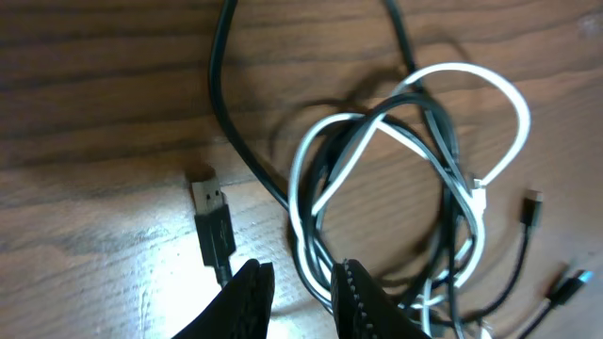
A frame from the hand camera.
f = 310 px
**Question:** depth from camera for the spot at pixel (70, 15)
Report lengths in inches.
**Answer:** 3.8 inches

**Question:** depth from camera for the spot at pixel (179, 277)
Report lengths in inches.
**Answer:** 5.1 inches

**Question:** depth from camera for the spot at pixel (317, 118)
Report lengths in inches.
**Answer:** 5.5 inches

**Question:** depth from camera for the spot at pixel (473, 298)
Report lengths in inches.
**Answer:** 8.8 inches

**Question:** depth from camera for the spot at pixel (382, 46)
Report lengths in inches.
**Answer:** 5.7 inches

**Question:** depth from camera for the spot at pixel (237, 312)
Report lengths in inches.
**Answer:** 2.5 inches

